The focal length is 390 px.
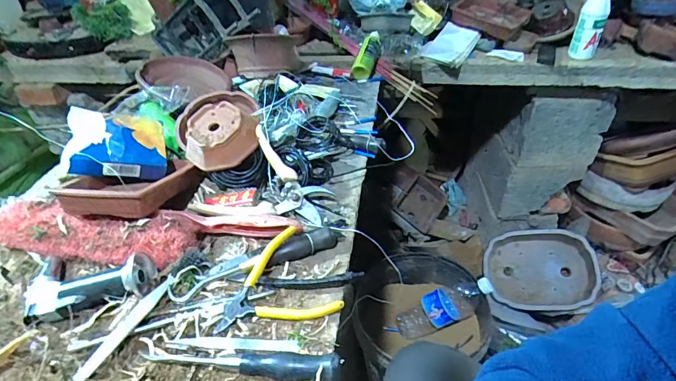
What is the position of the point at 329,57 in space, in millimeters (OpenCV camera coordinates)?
(-19, -287, 854)

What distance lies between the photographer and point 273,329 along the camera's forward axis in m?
0.374

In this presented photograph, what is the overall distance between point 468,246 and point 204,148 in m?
0.751

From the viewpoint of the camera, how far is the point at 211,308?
0.389m

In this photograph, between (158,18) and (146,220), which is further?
(158,18)

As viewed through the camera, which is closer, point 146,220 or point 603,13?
point 146,220

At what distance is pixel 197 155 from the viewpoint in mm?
527

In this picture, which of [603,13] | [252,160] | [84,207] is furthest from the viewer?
[603,13]

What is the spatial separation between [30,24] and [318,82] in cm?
81.8

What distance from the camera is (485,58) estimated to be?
83.9 centimetres

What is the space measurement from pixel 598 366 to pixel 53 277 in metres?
0.493

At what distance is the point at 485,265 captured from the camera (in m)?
1.045

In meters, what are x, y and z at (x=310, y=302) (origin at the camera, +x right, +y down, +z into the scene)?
(-0.028, 0.113, 0.397)

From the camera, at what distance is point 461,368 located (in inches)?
21.39

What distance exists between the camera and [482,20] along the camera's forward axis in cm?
83.9

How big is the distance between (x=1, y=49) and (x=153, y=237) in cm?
98.1

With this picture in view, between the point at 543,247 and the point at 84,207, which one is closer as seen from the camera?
the point at 84,207

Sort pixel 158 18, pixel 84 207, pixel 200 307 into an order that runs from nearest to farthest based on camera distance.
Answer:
pixel 200 307, pixel 84 207, pixel 158 18

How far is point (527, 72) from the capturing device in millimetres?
834

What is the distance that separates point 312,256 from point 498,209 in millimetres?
823

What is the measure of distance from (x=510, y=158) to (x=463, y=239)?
0.244 metres

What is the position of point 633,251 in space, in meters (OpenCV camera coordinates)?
(0.830, 0.170, 1.111)

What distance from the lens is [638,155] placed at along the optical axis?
3.061 ft
